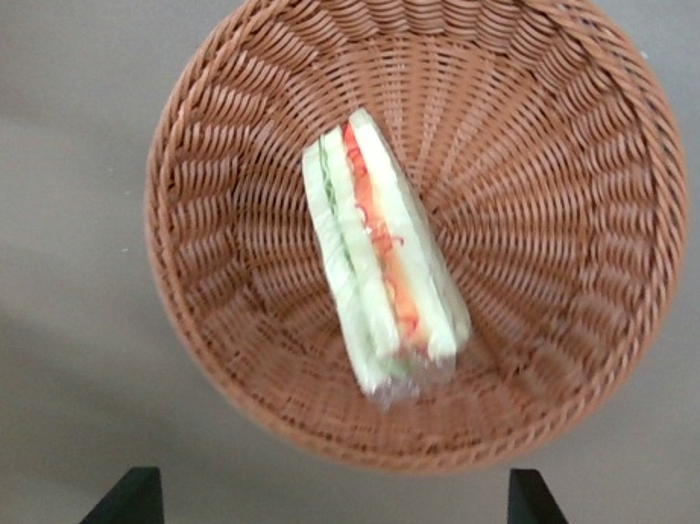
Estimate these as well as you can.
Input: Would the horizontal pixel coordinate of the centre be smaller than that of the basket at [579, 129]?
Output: yes
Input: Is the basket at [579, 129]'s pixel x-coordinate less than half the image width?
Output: no
